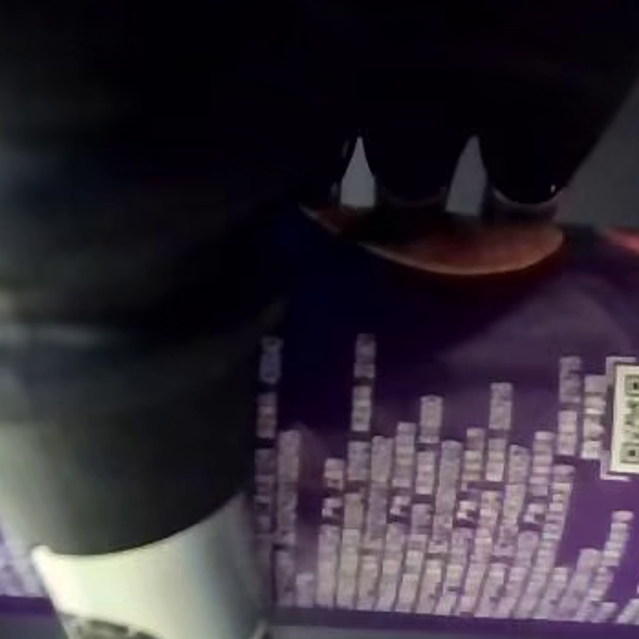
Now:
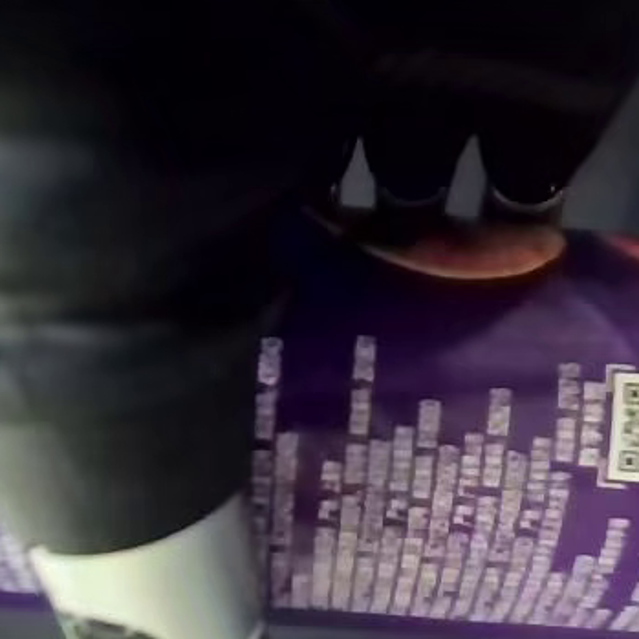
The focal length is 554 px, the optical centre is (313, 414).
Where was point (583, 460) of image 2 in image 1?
moved
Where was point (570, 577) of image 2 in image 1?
moved
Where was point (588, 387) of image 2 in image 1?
moved
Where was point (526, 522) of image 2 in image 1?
moved
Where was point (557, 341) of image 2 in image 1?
moved
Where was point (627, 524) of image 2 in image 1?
moved
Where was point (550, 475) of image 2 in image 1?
moved
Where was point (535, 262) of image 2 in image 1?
on the gripper
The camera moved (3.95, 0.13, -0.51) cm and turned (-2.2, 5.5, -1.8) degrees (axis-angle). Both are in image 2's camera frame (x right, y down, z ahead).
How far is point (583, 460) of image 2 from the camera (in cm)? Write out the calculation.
Match in image 1: it moved, so can't triangulate
Depth by eye ≈ 7.3 cm
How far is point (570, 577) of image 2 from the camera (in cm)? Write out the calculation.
Match in image 1: it moved, so can't triangulate
Depth by eye ≈ 7.9 cm
